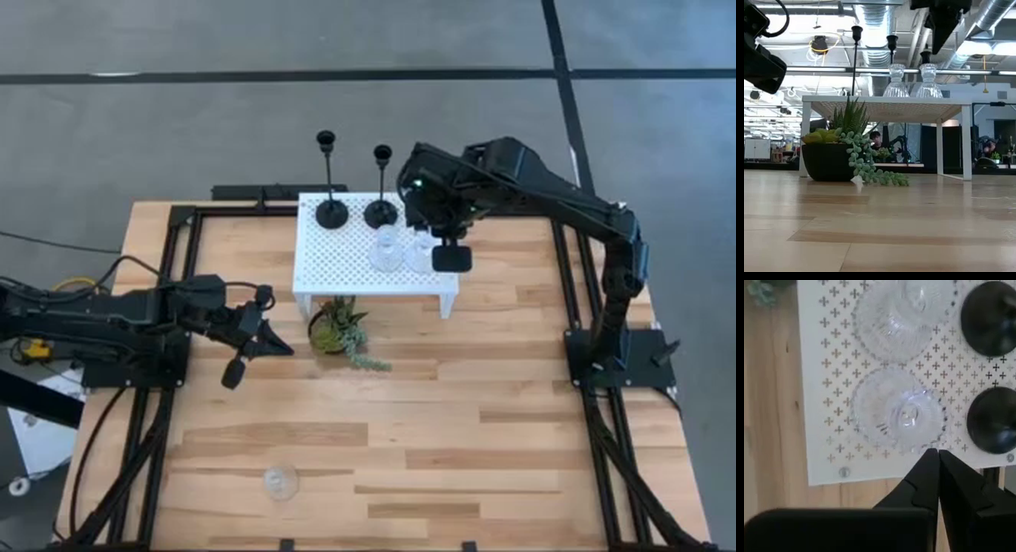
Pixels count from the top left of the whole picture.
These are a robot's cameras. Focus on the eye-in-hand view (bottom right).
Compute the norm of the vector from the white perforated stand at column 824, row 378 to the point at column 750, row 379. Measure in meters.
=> It comes to 0.184 m.
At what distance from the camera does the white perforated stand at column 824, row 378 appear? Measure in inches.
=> I'd say 8.3 in.
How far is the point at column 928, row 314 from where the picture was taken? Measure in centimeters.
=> That's 21.6 cm.
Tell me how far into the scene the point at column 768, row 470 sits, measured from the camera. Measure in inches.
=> Its depth is about 14.4 in.
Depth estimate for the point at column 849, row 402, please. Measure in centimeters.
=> Close to 21.7 cm.
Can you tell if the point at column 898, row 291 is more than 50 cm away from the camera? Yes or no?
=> no
